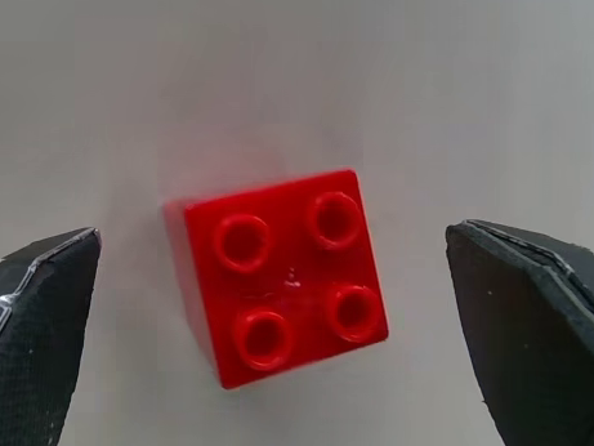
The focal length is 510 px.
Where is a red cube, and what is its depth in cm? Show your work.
Position in the image: (275, 259)
Edge pixels: (259, 188), (296, 365)
Size in the image = √((296 − 259)² + (365 − 188)²) = 181 px
Physical size ≈ 3.3 cm
Depth = focal length × physical size / size in the image = 510 × 3.3 / 181 = 9.3 cm
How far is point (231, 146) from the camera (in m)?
0.121
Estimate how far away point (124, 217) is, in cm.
11.4
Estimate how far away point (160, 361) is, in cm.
10.6
